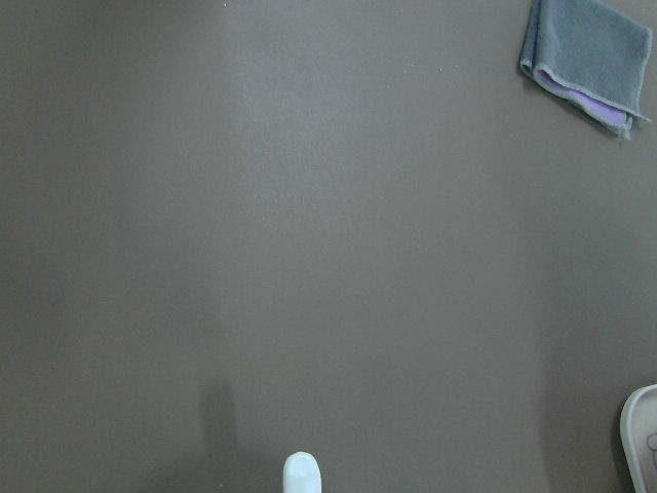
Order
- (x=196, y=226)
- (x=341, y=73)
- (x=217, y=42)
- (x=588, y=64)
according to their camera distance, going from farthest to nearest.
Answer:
(x=588, y=64), (x=341, y=73), (x=217, y=42), (x=196, y=226)

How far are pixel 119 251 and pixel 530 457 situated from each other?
0.970 ft

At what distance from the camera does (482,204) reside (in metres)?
0.365

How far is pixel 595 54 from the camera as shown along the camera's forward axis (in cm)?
43.8

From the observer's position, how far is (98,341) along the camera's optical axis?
10.22 inches

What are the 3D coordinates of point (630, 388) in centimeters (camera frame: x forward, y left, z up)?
(36.3, -23.0, -10.6)

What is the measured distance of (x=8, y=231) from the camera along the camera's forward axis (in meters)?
0.260

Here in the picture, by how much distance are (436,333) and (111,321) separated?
0.204 m

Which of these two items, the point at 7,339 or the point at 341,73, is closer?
the point at 7,339

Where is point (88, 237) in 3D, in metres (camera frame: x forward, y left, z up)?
(0.272, 0.137, 0.007)

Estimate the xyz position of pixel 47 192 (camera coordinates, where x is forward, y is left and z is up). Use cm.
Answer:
(27.2, 16.0, 3.2)

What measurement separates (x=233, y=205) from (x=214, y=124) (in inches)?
2.25

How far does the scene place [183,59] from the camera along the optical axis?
0.319 m

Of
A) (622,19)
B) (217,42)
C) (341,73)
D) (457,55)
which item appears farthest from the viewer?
(622,19)

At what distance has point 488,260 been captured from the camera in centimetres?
35.3

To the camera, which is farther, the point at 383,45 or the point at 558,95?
the point at 558,95

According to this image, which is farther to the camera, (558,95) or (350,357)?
(558,95)

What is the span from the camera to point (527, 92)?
41.1 cm

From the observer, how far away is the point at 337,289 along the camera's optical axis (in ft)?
1.019

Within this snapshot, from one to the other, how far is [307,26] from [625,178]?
1.000 ft

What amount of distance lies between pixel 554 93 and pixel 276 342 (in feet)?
1.059

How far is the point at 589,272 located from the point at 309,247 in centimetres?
23.2

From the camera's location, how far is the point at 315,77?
0.348 meters
